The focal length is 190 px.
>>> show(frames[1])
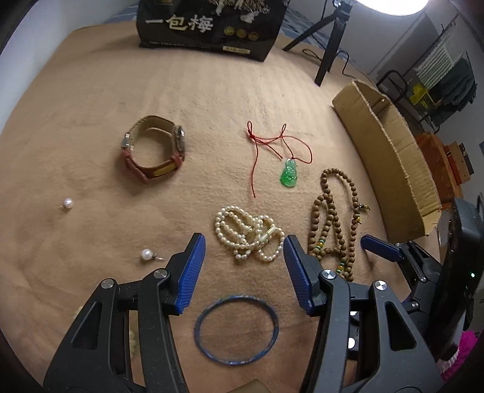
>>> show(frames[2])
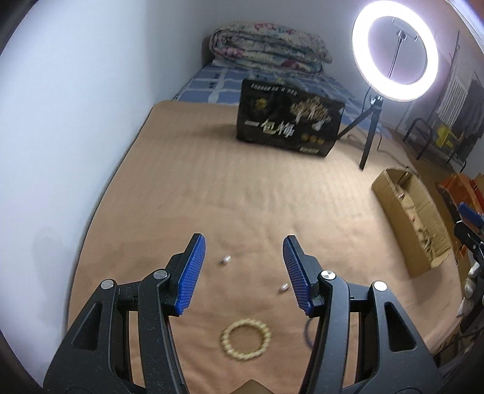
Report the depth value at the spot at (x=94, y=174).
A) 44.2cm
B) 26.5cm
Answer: B) 26.5cm
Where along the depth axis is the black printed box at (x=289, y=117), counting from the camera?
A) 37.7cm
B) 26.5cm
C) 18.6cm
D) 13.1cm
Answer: A) 37.7cm
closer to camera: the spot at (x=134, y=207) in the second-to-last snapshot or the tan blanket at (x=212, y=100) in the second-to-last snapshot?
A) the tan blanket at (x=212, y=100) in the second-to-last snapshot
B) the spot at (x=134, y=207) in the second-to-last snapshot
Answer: B) the spot at (x=134, y=207) in the second-to-last snapshot
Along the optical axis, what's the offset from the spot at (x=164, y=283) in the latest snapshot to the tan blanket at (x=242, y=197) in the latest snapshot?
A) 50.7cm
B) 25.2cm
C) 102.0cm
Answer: B) 25.2cm
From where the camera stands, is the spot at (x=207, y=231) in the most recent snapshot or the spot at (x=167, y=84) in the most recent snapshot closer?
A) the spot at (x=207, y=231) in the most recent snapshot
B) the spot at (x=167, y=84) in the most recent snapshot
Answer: A) the spot at (x=207, y=231) in the most recent snapshot
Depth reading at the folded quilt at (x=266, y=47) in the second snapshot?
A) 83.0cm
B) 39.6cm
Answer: A) 83.0cm
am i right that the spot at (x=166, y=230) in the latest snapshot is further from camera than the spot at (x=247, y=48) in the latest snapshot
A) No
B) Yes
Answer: A) No
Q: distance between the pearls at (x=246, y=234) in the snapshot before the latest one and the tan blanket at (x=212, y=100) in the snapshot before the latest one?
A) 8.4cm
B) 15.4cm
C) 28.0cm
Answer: B) 15.4cm
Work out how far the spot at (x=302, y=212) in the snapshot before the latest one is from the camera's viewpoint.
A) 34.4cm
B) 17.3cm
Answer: B) 17.3cm
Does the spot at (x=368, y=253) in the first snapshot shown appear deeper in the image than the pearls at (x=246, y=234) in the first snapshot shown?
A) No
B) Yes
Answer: B) Yes
